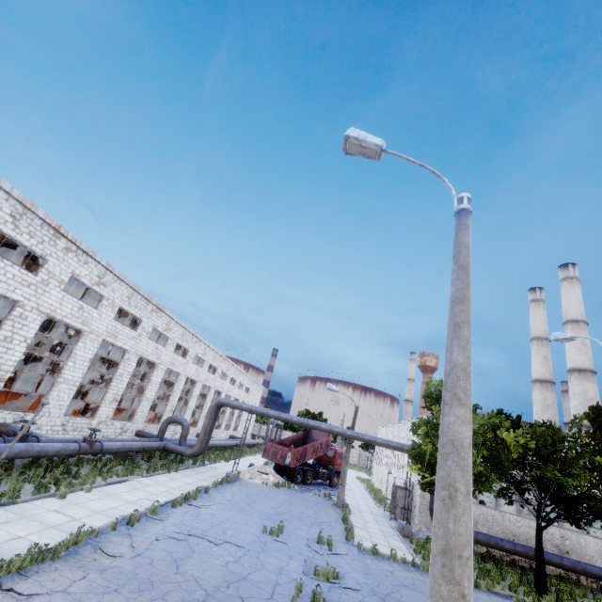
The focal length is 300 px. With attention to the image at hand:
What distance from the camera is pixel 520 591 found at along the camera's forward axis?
578 inches

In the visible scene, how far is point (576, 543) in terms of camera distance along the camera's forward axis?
19969 mm

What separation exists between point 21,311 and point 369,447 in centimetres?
7935

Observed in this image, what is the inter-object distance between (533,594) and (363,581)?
9361 millimetres

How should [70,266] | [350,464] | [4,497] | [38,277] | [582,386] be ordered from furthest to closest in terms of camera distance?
[350,464] > [582,386] > [70,266] > [38,277] > [4,497]

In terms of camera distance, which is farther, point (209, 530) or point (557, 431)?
point (557, 431)

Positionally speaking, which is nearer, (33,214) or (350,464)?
(33,214)

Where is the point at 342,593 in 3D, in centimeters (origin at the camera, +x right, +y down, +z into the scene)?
(138, 963, 993)

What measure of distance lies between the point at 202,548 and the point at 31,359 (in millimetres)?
21795

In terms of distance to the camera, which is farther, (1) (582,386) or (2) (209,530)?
(1) (582,386)

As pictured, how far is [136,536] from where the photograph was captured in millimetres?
10078

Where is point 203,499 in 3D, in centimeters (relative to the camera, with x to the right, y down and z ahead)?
(-520, 1058, 1608)

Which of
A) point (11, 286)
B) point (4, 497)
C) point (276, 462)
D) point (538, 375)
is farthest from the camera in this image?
point (538, 375)

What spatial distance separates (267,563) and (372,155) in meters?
13.3

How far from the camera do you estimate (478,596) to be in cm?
1260

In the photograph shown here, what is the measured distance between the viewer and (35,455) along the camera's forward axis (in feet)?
41.9

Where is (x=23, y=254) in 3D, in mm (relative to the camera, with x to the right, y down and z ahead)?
(-20304, -3413, 22062)

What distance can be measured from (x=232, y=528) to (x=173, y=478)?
756cm

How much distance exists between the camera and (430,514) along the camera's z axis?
20.5 m

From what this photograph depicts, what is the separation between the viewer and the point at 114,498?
12938mm

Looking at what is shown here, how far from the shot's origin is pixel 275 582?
372 inches

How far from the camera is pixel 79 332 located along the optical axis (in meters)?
20.0

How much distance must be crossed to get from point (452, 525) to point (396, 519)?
24.5 metres
